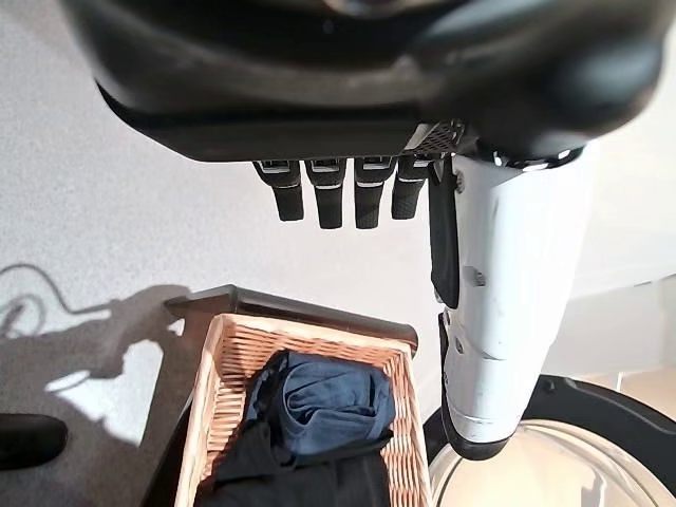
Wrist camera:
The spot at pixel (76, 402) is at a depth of forty-four centimetres.
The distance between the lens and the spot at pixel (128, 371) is forty-nine centimetres.
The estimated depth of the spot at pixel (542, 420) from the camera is forty-one centimetres.
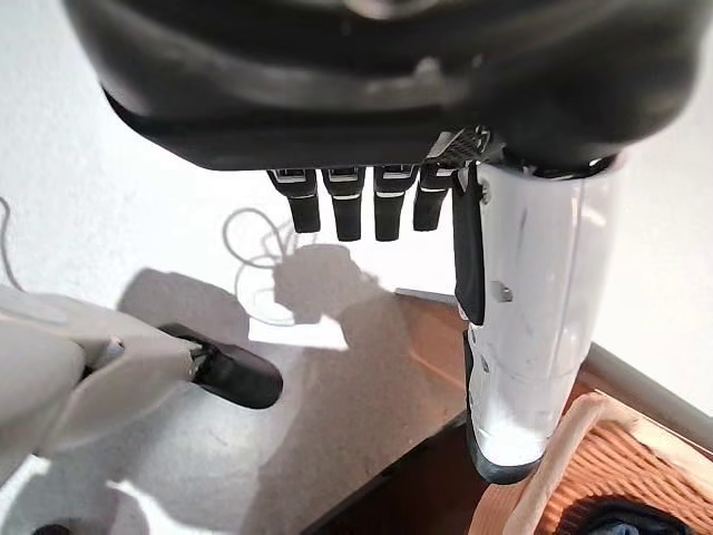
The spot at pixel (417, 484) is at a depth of twenty-four centimetres.
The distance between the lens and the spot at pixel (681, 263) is sixty-six centimetres.
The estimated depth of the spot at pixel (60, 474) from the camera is thirty-nine centimetres.
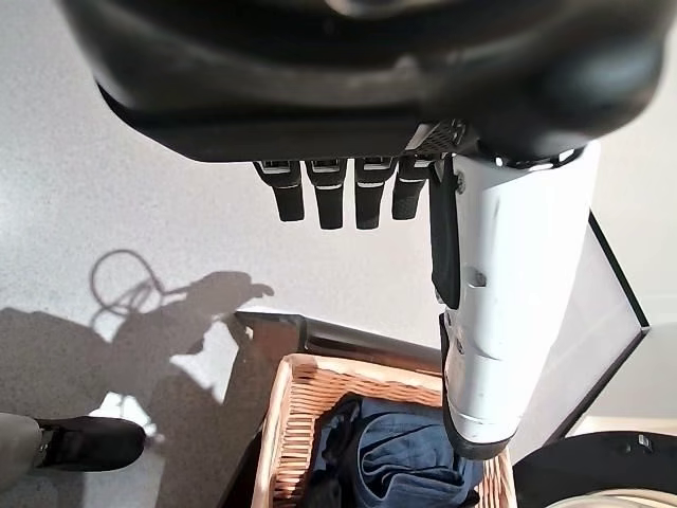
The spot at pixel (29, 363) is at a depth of forty-two centimetres.
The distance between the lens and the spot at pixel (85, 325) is forty-six centimetres.
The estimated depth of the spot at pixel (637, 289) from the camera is one hundred twenty centimetres.
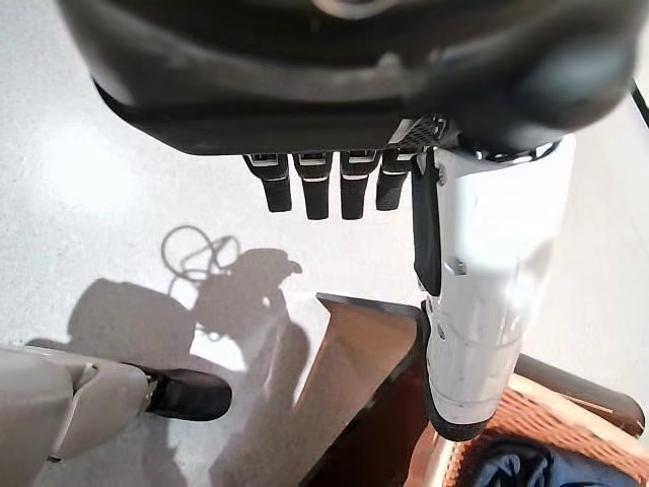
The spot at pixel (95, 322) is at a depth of forty-four centimetres.
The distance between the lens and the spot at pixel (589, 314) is seventy-nine centimetres.
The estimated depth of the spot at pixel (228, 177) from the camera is fifty-six centimetres.
